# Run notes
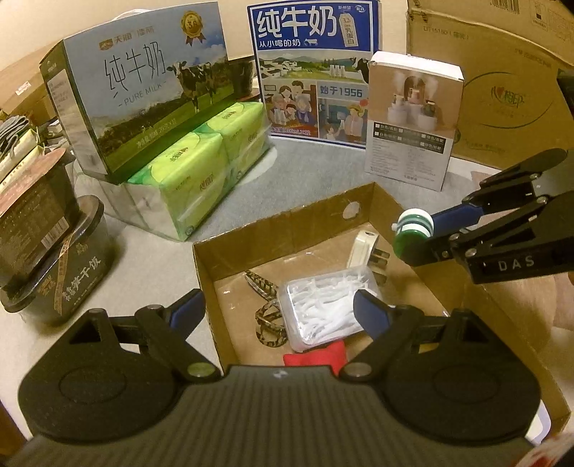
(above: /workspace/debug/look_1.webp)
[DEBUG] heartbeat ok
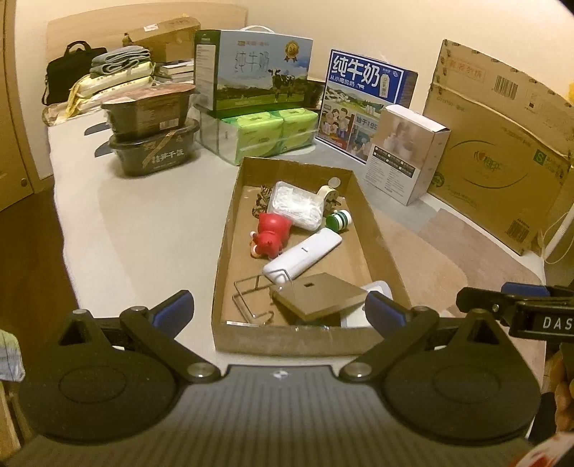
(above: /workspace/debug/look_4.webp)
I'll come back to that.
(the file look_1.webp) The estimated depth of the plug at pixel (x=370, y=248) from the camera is 23.6 centimetres.
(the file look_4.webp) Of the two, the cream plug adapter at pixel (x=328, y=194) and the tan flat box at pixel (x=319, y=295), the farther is the cream plug adapter.
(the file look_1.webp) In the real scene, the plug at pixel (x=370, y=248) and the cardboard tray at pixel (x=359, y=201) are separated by 8.0 centimetres, point to point.
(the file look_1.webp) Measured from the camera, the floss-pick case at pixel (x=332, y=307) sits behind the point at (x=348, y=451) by 17.1 centimetres.
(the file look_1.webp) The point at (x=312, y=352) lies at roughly 18.7 centimetres from the camera.
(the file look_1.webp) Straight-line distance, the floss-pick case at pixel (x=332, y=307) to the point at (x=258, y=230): 10.6 centimetres.
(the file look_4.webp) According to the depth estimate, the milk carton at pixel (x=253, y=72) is 51.9 centimetres from the camera.
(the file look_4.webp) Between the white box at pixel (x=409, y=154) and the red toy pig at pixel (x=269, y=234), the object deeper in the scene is the white box.
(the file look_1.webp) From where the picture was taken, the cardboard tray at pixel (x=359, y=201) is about 29.9 centimetres away.
